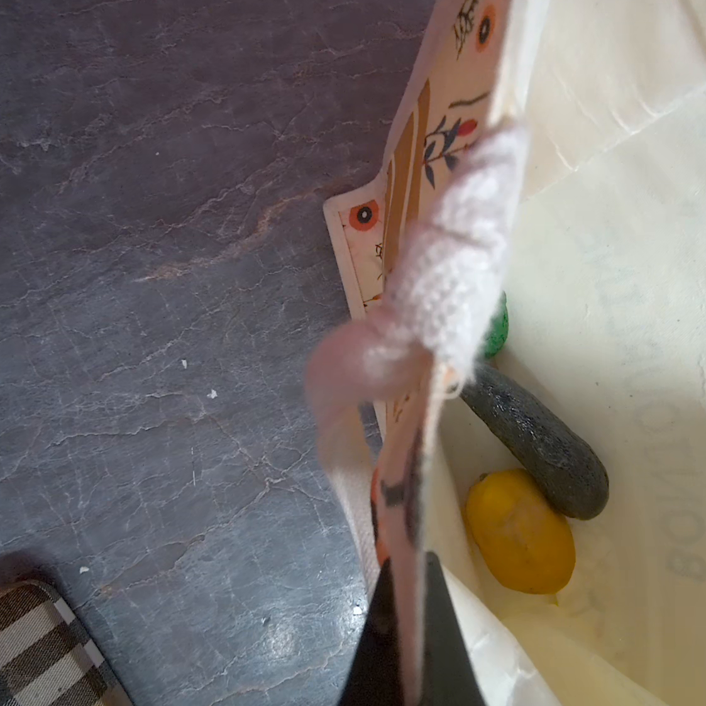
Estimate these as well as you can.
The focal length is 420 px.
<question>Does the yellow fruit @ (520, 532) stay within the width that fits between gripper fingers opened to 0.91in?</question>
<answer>No</answer>
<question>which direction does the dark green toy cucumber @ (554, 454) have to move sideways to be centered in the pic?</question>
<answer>Left</answer>
